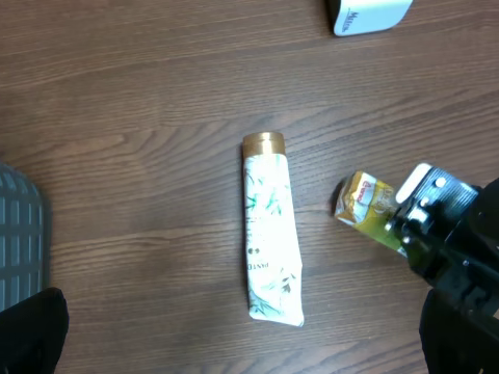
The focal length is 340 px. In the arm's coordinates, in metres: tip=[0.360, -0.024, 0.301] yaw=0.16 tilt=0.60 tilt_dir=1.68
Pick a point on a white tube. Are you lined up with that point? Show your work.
White tube: pixel (271, 240)
Spot straight below the gripper: (227, 254)
Gap right in the picture ≈ 0.046 m
Gap up in the picture ≈ 0.017 m
Picture right, in the arm's axes = (cos(yaw), sin(yaw)) = (cos(0.16), sin(0.16)) = (0.987, 0.159)
Picture up, in the arm's axes = (-sin(yaw), cos(yaw)) = (-0.159, 0.987)
Move = gap right * picture right + gap up * picture up = 0.046 * (0.987, 0.159) + 0.017 * (-0.159, 0.987) = (0.043, 0.024) m
New position = tip + move = (0.360, -0.024) + (0.043, 0.024) = (0.403, 0.000) m
Distance to move = sqrt(0.043^2 + 0.024^2) = 0.049 m
Lined up (within 0.02 m)? 0.049 >= 0.02, so no
